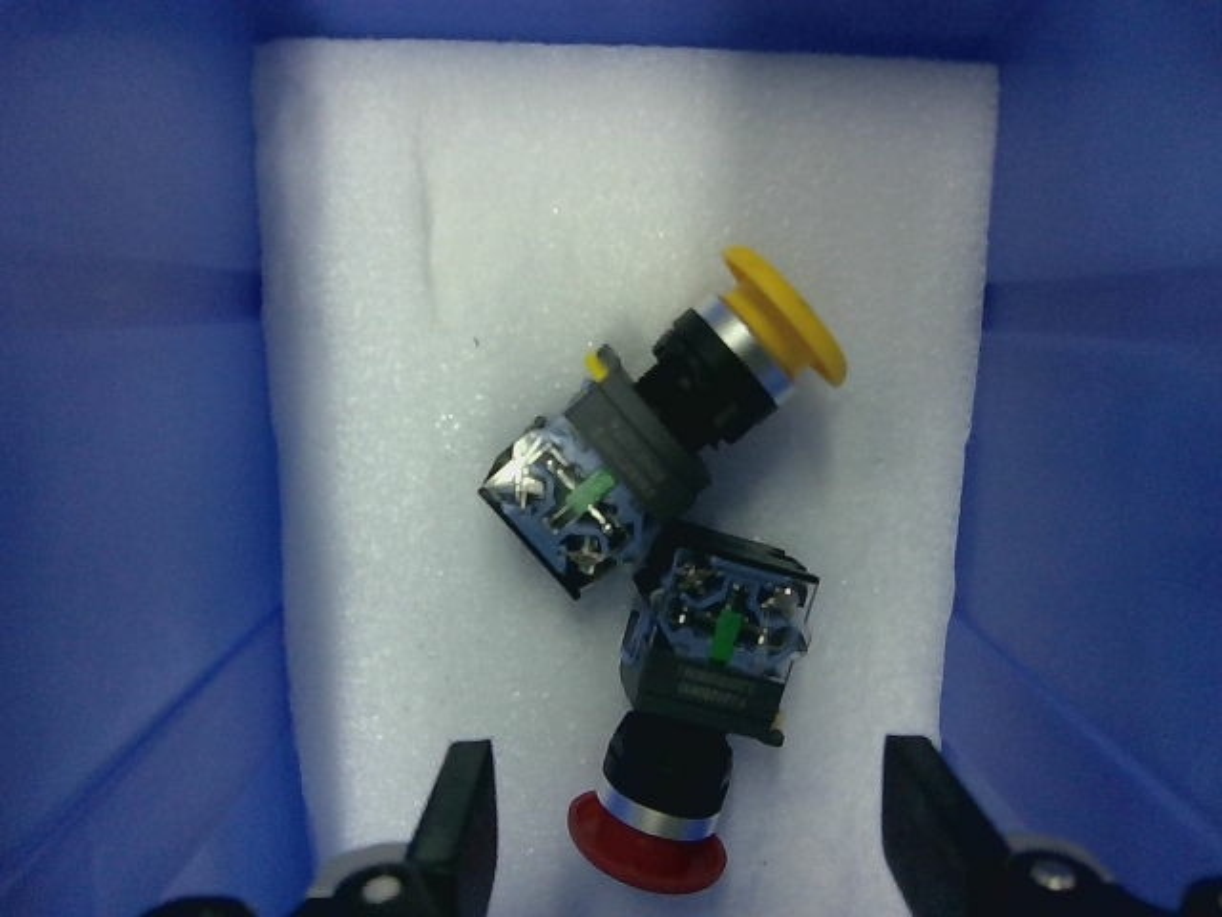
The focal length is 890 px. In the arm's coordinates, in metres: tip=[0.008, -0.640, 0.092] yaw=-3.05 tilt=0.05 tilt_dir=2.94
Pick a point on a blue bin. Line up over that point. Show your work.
Blue bin: at (149, 784)
Going straight down, the gripper lands at: (667, 705)
Error right in the picture ≈ -0.096 m
Error up in the picture ≈ 0.001 m
Picture right, in the arm's axes = (cos(yaw), sin(yaw)) = (cos(-3.05), sin(-3.05)) = (-0.996, -0.091)
Picture up, in the arm's axes = (-sin(yaw), cos(yaw)) = (0.091, -0.996)
Move = error right × picture right + error up × picture up = -0.096 × (-0.996, -0.091) + 0.001 × (0.091, -0.996) = (0.096, 0.008) m
New position = tip + move = (0.008, -0.640) + (0.096, 0.008) = (0.104, -0.632) m
Distance to move = √(0.096² + 0.008²) = 0.096 m
Lined up to begin with (within 0.02 m)? 0.096 ≥ 0.02, so no
